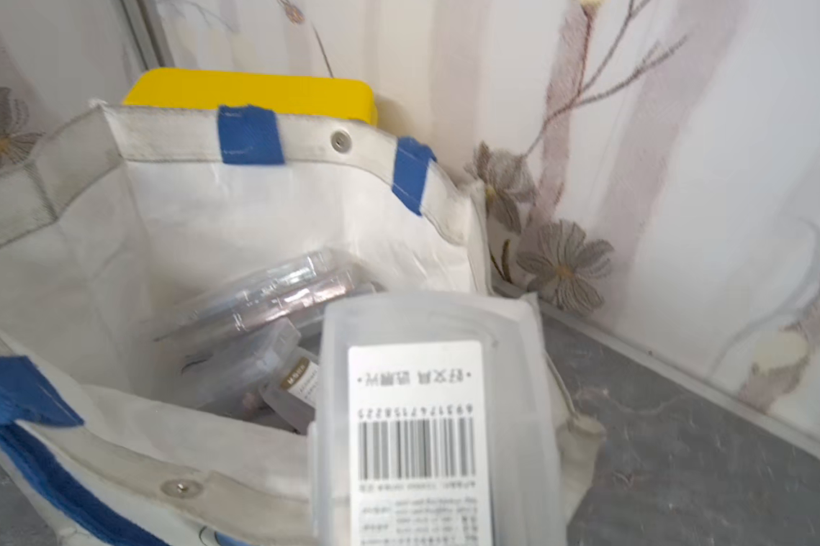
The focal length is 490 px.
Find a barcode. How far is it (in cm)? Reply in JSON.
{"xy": [424, 448], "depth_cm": 7.6}
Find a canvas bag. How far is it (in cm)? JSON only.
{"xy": [11, 280], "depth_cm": 23.8}
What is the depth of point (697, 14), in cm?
32.8
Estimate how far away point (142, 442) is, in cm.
20.1
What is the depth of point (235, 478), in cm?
19.8
